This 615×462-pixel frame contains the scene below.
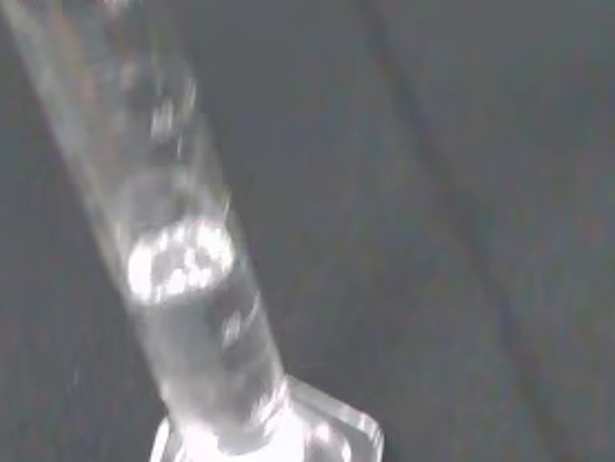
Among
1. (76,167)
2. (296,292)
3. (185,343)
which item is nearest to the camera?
(76,167)

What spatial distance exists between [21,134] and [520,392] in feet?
0.634

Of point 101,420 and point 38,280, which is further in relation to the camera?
point 38,280

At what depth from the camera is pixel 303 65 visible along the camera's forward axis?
44.2 centimetres

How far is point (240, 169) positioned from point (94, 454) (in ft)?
0.354

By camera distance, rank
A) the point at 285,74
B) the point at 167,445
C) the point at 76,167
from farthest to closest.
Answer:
the point at 285,74
the point at 167,445
the point at 76,167

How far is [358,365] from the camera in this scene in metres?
0.350

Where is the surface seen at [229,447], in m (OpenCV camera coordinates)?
(-0.017, 0.048, 0.298)

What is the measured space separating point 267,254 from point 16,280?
75 millimetres

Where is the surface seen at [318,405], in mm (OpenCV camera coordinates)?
(3, 43, 331)

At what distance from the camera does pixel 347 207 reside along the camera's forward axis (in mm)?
391

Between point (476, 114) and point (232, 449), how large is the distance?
6.07 inches

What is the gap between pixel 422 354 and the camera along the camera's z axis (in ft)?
1.144

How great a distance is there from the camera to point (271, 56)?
0.448m

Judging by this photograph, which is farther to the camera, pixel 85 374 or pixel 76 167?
pixel 85 374

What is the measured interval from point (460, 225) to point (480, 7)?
0.098m

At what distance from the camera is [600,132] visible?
0.397m

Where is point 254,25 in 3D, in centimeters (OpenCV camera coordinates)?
(-1.8, -6.9, 46.1)

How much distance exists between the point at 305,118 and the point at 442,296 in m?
0.088

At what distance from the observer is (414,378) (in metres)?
0.344

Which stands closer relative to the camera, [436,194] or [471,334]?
[471,334]

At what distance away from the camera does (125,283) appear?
0.266 metres

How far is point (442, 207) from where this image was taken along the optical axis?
38.5cm
